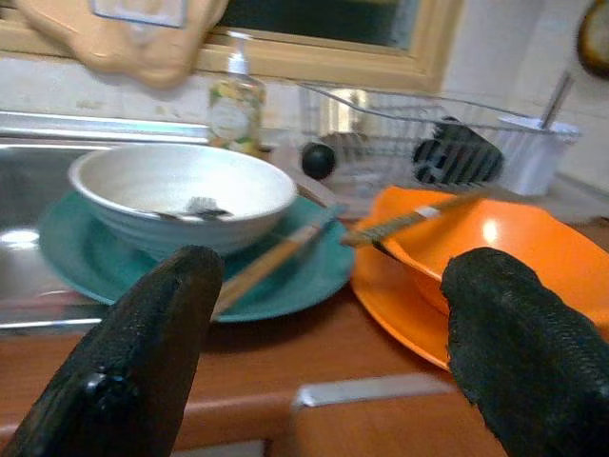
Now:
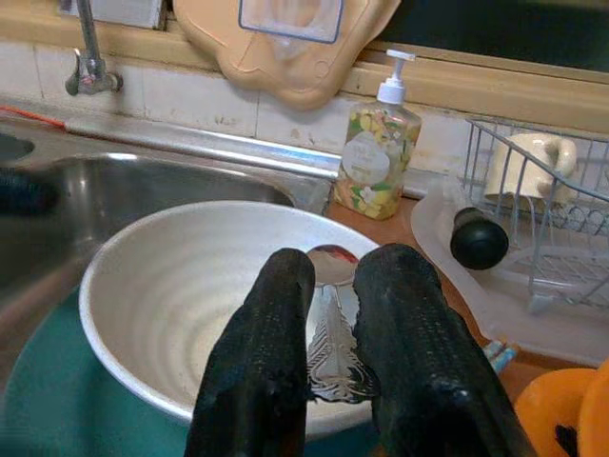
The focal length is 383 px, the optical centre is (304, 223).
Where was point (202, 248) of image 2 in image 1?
[129, 177]
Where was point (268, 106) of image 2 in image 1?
[130, 87]
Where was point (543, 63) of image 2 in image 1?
[343, 40]
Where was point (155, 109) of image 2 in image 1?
[5, 99]
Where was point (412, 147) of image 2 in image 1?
[262, 107]
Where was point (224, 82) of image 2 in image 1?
[80, 67]
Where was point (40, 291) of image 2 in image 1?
out of view
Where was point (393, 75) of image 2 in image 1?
[237, 51]
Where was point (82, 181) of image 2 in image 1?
out of view
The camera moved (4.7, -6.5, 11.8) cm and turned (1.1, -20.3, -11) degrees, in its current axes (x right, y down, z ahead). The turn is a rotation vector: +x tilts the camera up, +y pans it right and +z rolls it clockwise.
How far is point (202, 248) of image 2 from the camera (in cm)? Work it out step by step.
Same point in image 1: (129, 177)
Lens distortion: small
Corrected for the turn = (129, 177) rotated by (-1.1, 20.3, 11) degrees = (285, 171)
Parallax in x = 285 - 202 = 83 px
Pixels from centre = 285 - 304 = -19 px
Depth = (focal length · move right - pixels from centre · move ahead) / parallax = (383 · 4.7 - (-19) · 11.8) / 83 = (1800.1 - (-224.2)) / 83 = 2024.3 / 83 = 24.4 cm
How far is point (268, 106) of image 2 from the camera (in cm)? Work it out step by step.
Same point in image 1: (130, 87)
Lens distortion: small
Corrected for the turn = (130, 87) rotated by (-1.1, 20.3, 11) degrees = (301, 90)
Parallax in x = 301 - 268 = 33 px
Pixels from centre = 301 - 304 = -3 px
Depth = (focal length · move right - pixels from centre · move ahead) / parallax = (383 · 4.7 - (-3) · 11.8) / 33 = (1800.1 - (-35.4)) / 33 = 1835.5 / 33 = 55.6 cm
